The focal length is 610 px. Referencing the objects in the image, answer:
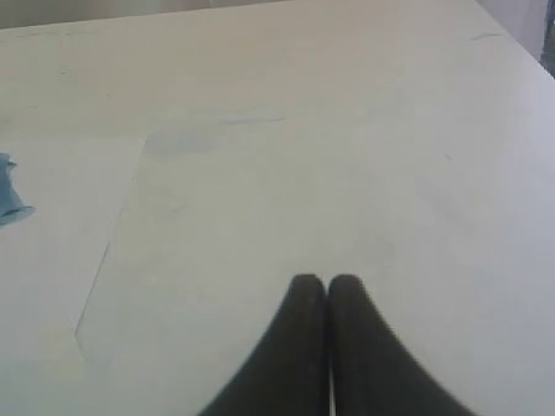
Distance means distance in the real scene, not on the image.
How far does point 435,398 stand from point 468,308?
0.261 metres

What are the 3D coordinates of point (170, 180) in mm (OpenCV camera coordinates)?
(-76, -20, 440)

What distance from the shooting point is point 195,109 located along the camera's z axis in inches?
20.31

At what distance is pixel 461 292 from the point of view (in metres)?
0.332

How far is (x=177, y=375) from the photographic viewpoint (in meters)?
0.312

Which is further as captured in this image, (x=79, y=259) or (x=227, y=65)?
(x=227, y=65)

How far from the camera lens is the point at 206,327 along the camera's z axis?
333 mm

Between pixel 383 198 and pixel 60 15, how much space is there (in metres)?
0.561

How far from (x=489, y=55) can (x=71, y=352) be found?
429mm

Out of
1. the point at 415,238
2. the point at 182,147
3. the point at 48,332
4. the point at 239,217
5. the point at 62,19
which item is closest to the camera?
the point at 48,332

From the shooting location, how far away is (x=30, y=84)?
22.91 inches

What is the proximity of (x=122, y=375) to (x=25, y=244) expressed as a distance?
5.24 inches

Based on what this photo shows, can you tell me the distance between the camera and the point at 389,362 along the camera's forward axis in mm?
86

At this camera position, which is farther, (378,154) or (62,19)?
(62,19)

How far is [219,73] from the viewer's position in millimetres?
566

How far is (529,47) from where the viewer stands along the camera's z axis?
82.9cm

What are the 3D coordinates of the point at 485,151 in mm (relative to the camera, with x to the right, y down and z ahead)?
(149, -40, 430)

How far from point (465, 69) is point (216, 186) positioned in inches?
10.11

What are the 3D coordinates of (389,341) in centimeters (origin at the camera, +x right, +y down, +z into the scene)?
(1.7, 2.0, 9.2)

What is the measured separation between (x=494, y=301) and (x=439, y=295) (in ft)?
0.095

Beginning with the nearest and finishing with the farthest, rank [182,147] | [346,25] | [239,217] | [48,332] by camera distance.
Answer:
[48,332] → [239,217] → [182,147] → [346,25]

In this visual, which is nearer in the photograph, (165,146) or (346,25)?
(165,146)

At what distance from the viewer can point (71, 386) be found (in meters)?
0.314
